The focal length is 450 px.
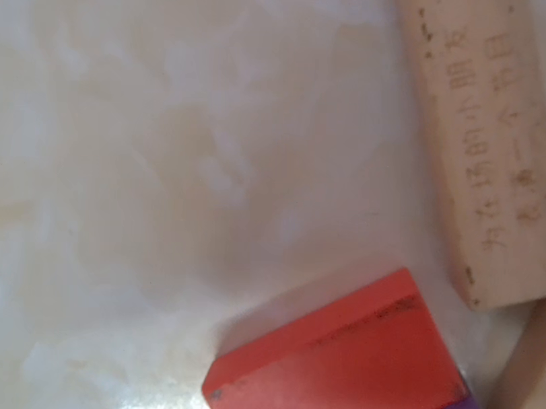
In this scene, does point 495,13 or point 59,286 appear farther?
point 59,286

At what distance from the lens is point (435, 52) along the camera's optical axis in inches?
3.85

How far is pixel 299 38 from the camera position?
4.49 inches

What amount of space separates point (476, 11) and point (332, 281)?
7.1cm

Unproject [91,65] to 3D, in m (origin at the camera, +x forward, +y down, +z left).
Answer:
(0.121, -0.035, 0.048)

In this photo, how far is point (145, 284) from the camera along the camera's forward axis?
0.131 metres

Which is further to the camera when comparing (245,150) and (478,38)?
(245,150)

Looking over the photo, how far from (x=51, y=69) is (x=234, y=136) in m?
0.052

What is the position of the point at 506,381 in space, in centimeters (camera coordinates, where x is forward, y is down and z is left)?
(12.1, 4.4, -6.3)

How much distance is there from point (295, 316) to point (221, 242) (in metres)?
0.028

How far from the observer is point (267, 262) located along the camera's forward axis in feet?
0.412

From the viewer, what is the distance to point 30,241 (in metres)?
0.132

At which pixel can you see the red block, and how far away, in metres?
(326, 370), 0.114 metres

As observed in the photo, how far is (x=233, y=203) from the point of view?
12.4 cm

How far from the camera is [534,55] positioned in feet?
0.313

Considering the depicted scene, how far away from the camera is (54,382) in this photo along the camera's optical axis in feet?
0.457

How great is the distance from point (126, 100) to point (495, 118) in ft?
0.301

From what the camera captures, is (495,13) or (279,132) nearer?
(495,13)
